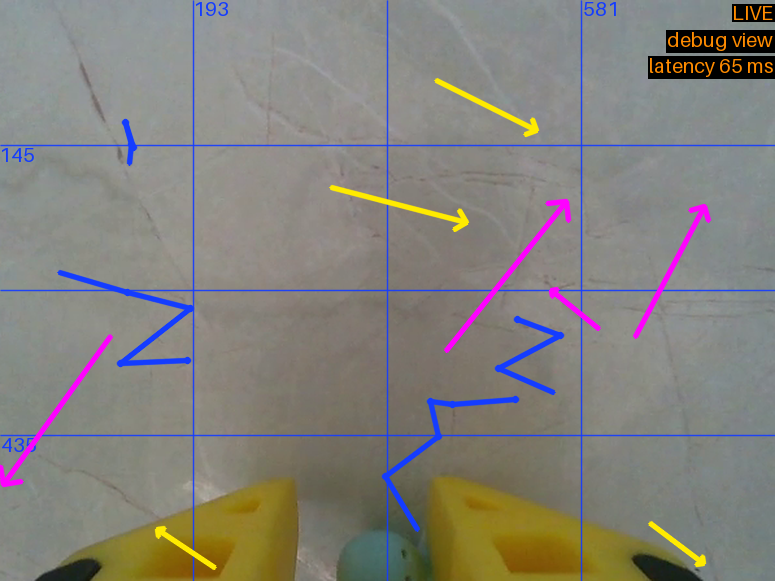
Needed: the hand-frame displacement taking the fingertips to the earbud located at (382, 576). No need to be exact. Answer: 4mm to the right, 8mm down, 8mm back
